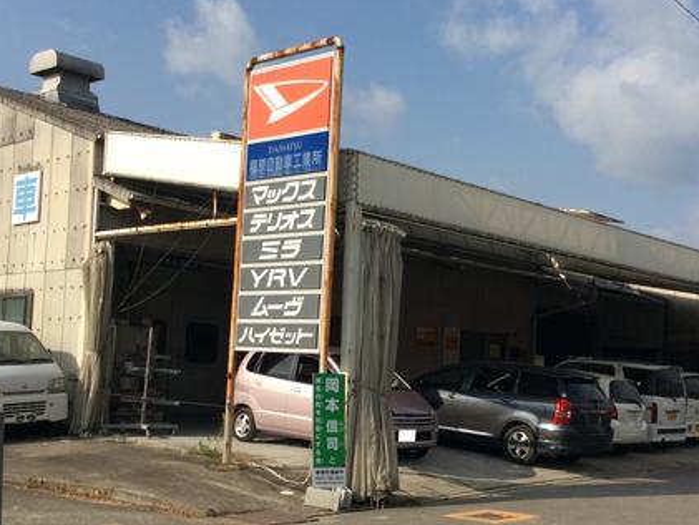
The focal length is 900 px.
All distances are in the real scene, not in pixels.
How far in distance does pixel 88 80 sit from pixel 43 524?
1768cm

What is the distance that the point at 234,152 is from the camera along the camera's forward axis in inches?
534

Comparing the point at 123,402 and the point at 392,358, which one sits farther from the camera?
the point at 123,402

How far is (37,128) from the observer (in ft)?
60.1

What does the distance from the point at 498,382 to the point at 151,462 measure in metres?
6.39

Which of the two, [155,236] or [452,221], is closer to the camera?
[452,221]

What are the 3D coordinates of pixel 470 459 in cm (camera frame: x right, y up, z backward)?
(206, -335, -1502)

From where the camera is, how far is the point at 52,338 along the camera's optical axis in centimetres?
1706

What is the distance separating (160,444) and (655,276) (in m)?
11.0

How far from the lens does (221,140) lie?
14.0 meters

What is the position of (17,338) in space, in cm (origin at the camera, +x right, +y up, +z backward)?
(-576, -132, -1575)

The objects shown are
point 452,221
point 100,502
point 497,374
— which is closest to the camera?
point 100,502

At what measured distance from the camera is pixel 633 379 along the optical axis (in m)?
18.8

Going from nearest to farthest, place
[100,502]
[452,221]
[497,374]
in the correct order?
[100,502]
[452,221]
[497,374]

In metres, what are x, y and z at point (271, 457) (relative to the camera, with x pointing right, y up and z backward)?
(-1.17, -2.92, -13.31)

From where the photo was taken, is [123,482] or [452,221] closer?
[123,482]

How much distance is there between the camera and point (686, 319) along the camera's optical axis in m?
26.8

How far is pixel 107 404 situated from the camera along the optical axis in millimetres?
15924

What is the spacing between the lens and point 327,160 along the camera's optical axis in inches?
461

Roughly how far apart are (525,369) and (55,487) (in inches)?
322

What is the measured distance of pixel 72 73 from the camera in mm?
24230

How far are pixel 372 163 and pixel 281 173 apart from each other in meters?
1.25

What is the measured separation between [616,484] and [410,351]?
910 centimetres
